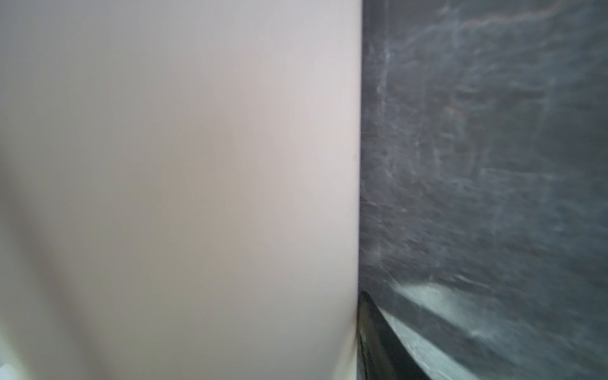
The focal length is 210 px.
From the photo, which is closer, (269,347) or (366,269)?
(269,347)

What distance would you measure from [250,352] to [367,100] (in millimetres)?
87

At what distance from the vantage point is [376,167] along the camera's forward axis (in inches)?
3.03

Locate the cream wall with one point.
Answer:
(181,180)

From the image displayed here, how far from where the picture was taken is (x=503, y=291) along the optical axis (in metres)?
0.062

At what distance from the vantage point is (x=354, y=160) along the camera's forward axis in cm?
7.9

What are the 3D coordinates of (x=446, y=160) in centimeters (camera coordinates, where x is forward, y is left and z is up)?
(6.2, -4.1, 0.7)

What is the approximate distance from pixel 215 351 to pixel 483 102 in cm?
9.6

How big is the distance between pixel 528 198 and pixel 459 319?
45mm

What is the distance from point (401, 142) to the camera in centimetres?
6.9

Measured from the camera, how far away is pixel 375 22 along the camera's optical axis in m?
0.064

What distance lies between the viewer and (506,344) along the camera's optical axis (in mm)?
65

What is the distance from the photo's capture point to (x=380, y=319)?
78 mm

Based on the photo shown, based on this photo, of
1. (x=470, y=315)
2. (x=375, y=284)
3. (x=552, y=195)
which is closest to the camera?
(x=552, y=195)

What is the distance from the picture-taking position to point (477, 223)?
0.201 ft

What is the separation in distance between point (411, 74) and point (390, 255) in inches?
2.35

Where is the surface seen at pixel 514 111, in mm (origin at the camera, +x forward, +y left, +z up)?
(50, -49, 16)

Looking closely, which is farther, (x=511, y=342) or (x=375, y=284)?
(x=375, y=284)
